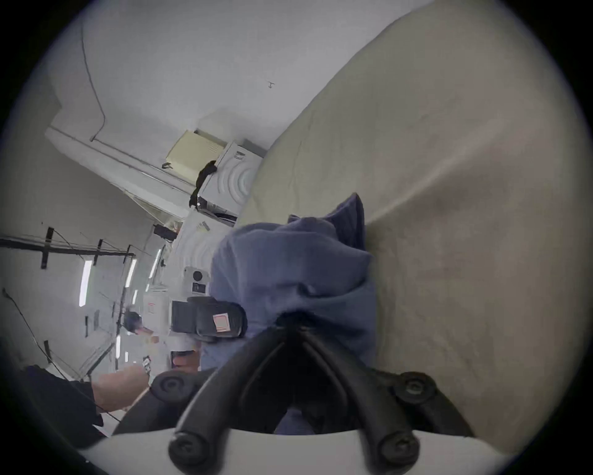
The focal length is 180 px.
point [256, 109] depth (from camera): 1026 mm
point [170, 131] depth (from camera): 1343 mm
point [379, 103] depth (from camera): 159 mm
point [318, 201] depth (from camera): 198 mm
point [424, 186] depth (from camera): 87 mm
point [348, 134] depth (from camera): 198 mm
